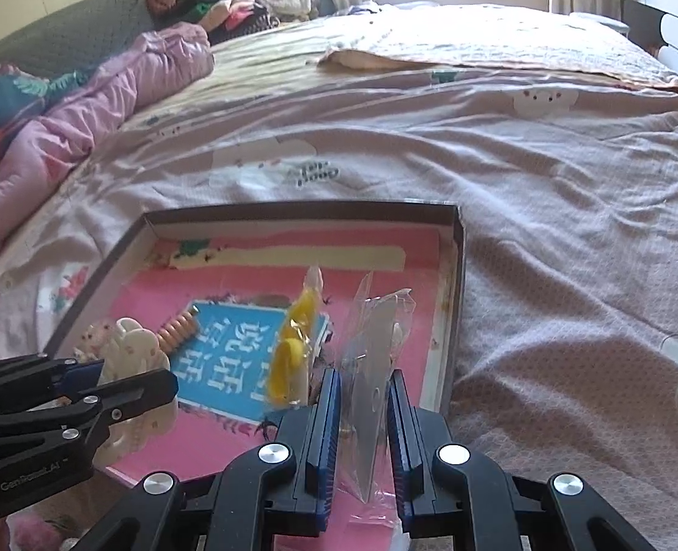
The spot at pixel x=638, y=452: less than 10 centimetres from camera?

No

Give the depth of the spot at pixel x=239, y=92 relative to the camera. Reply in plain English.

Looks like 71.8 centimetres.

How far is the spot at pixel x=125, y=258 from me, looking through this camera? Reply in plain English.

It's roughly 31.9 centimetres from the lens.

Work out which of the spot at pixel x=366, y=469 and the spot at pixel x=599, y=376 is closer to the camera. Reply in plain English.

The spot at pixel x=366, y=469 is closer to the camera.

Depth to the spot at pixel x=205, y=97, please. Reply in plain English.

Depth: 77.1 centimetres.

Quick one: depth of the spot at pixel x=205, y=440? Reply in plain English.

That's 19.8 centimetres.

